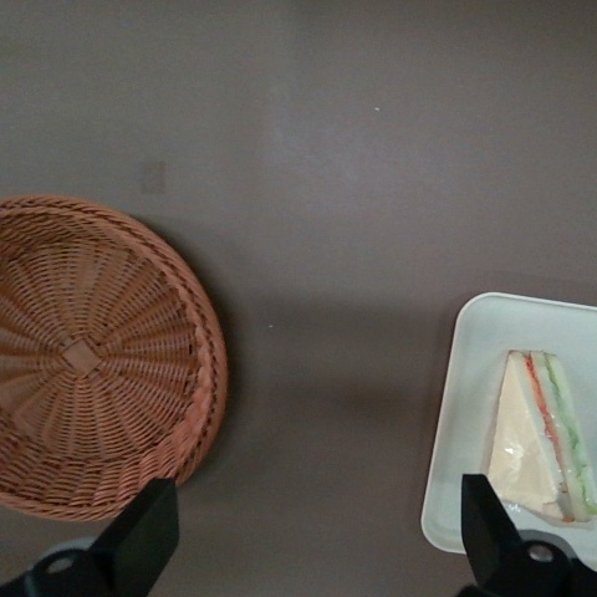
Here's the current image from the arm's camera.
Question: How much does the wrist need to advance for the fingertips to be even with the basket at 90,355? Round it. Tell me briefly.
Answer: The approach depth from the fingertips to the basket at 90,355 is about 0.29 meters.

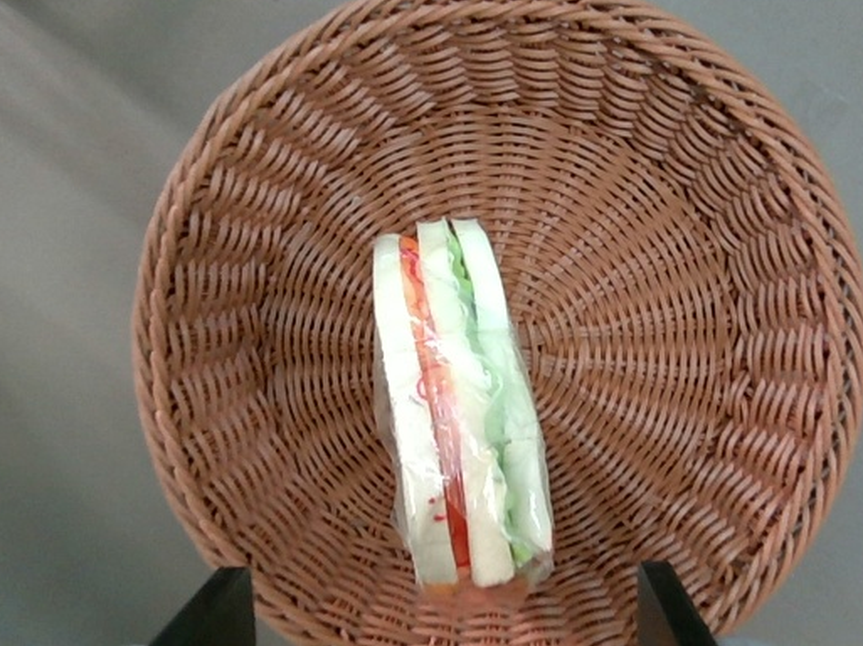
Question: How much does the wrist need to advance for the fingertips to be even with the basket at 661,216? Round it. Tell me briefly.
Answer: The approach depth from the fingertips to the basket at 661,216 is about 0.14 meters.

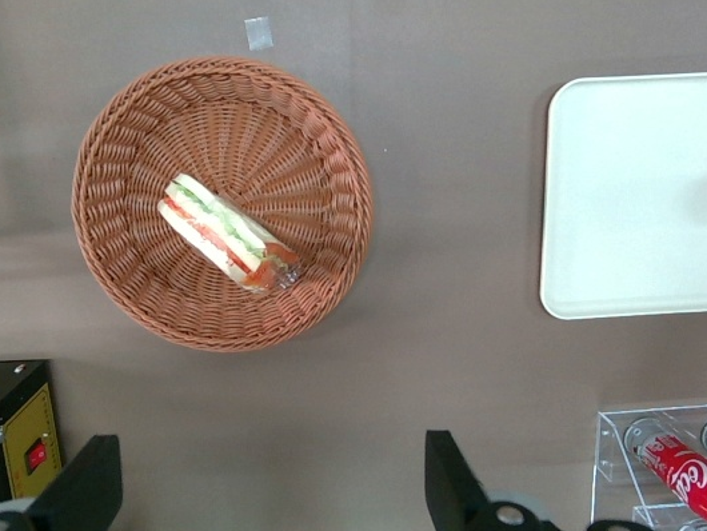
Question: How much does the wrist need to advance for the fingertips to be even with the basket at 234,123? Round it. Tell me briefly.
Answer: The approach depth from the fingertips to the basket at 234,123 is about 0.39 meters.

